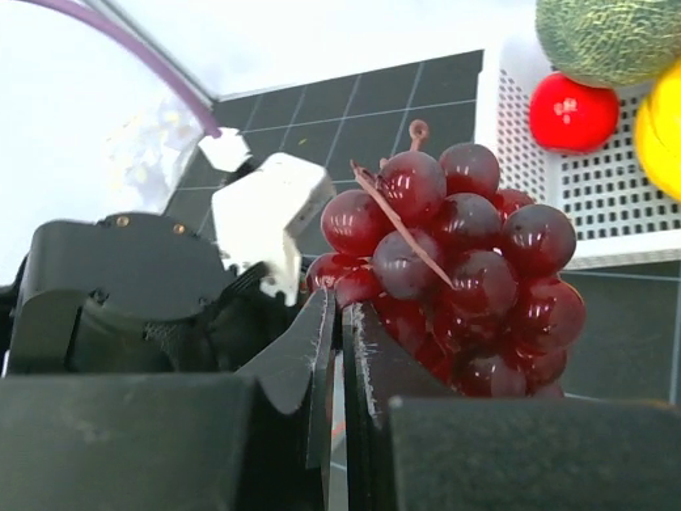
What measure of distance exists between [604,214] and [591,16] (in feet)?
0.58

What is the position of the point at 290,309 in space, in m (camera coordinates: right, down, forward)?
(-0.026, 0.028, 0.269)

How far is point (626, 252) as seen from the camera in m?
0.34

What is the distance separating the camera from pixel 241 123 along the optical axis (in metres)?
0.86

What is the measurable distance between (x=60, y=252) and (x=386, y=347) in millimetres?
143

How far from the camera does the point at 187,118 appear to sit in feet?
2.84

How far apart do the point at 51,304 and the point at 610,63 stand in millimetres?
385

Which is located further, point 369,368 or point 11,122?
point 11,122

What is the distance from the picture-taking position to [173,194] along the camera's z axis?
0.88 metres

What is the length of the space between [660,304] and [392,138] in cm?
36.7

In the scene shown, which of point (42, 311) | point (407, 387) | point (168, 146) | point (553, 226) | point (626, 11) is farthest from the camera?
point (168, 146)

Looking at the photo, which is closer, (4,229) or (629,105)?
(629,105)

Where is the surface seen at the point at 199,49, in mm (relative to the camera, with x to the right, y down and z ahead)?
(-240, -351, 863)

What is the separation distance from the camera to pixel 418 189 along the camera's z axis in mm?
136

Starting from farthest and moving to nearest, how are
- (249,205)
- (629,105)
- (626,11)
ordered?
(629,105) > (626,11) > (249,205)

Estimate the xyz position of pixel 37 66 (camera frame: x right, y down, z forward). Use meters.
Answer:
(-0.448, -0.279, 0.749)

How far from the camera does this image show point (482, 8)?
60.9cm

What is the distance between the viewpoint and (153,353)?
0.651 feet

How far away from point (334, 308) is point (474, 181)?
5.7 centimetres

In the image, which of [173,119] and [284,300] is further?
[173,119]

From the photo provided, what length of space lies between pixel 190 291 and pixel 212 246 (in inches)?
0.99

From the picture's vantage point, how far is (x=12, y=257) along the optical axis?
744 mm

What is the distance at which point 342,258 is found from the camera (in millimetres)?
145
